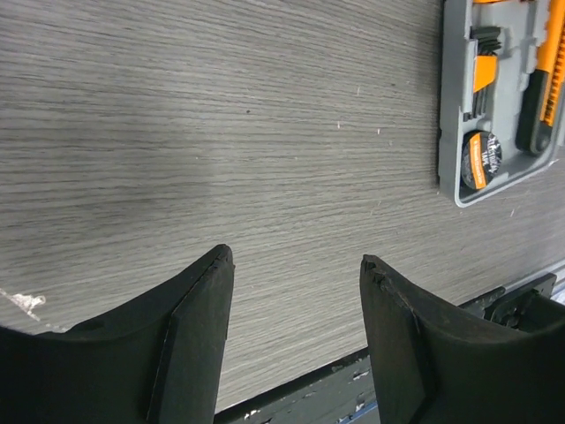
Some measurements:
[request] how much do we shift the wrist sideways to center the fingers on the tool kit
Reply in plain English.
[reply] 196 mm to the right to line up with the tool kit.
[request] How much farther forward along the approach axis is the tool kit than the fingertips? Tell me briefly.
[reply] Still 181 mm.
